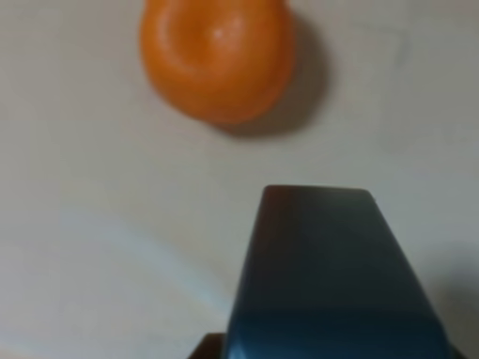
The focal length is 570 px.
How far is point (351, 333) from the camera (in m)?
0.09
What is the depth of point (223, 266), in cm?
30.4
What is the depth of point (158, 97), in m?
0.31
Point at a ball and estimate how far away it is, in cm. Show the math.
Pixel: (219, 59)
Edges: (143, 63), (294, 63)
Size in pixels = 294 - 143 = 151 px
Real size: about 7.1 cm
Distance = focal length * real size / size in pixels = 570 * 7.1 / 151 = 26.8 cm
